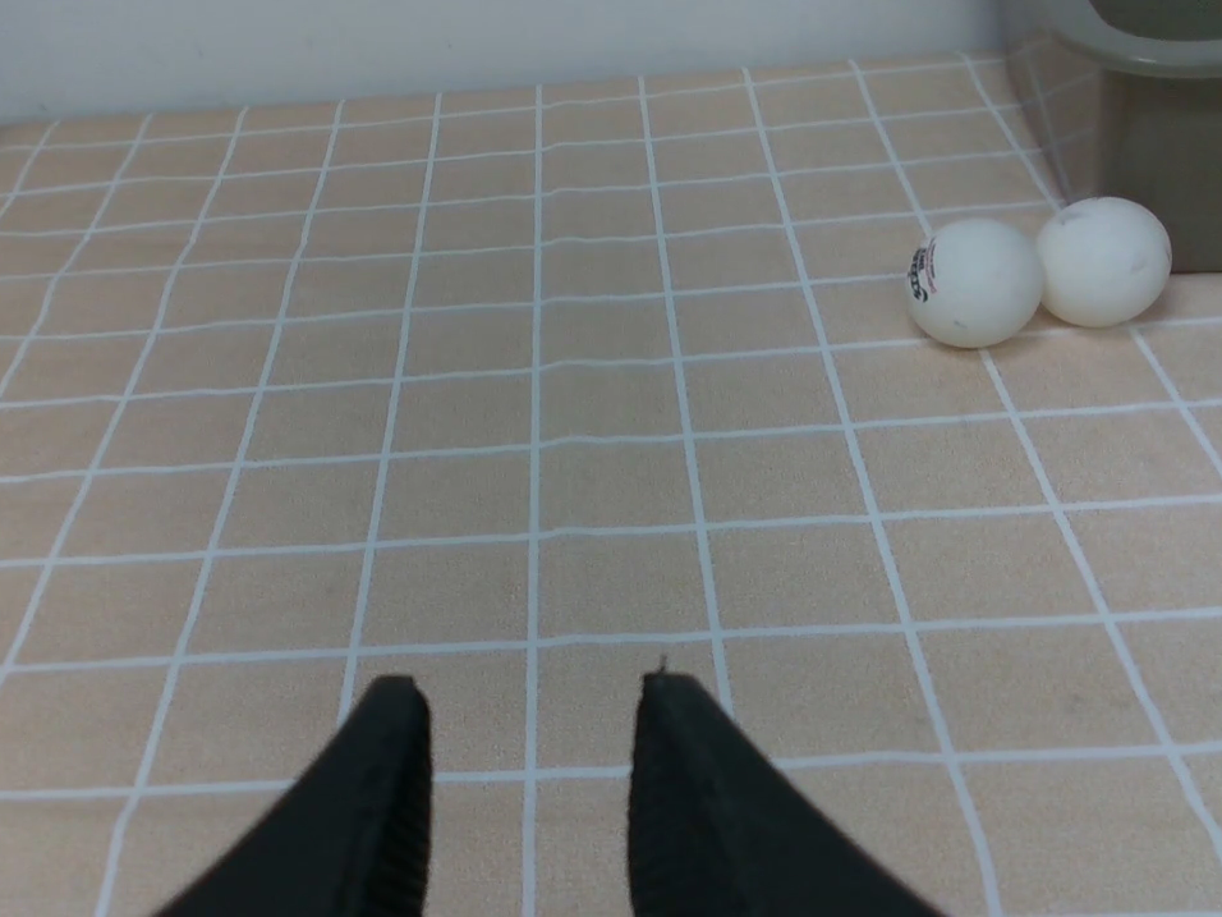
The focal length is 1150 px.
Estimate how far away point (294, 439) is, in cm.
37.5
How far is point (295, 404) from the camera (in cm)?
38.8
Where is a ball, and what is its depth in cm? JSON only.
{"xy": [1101, 243], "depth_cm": 34.9}
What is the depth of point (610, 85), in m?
0.54
